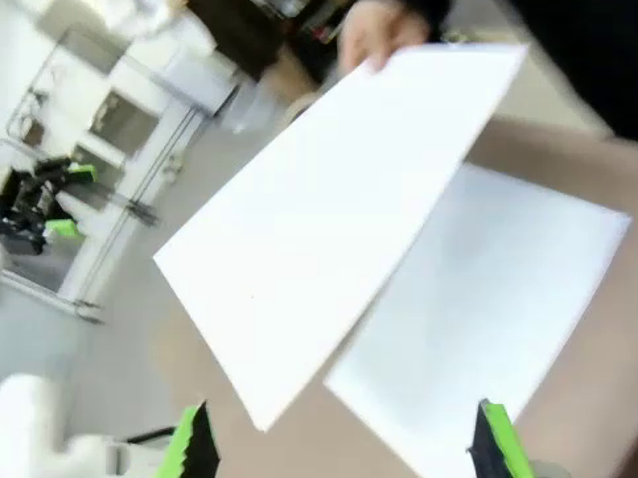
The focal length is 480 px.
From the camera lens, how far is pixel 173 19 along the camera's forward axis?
1.805 meters

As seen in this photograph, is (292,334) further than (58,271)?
No

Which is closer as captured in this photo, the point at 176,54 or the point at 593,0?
the point at 593,0

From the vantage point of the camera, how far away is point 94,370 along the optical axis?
381.9 centimetres

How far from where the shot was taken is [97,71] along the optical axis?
367.7 centimetres

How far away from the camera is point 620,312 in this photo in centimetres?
32.9

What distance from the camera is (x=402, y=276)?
52.2 centimetres

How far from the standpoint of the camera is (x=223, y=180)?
3423 millimetres

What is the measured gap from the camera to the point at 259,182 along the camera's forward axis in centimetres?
41.0

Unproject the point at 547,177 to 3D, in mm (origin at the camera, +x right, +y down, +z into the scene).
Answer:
(229, -65, 441)

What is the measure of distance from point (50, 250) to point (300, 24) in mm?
3048

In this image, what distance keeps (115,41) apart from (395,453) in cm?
418.7

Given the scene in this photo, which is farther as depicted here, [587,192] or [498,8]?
[498,8]

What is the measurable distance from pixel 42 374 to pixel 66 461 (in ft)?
14.380

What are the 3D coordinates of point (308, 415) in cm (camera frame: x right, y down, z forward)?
(-1.3, 20.3, 52.6)

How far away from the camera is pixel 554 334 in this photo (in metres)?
0.365

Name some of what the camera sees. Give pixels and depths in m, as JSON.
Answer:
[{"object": "held sheet", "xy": [326, 217], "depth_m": 0.340}]

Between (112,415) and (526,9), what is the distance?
358.8 centimetres
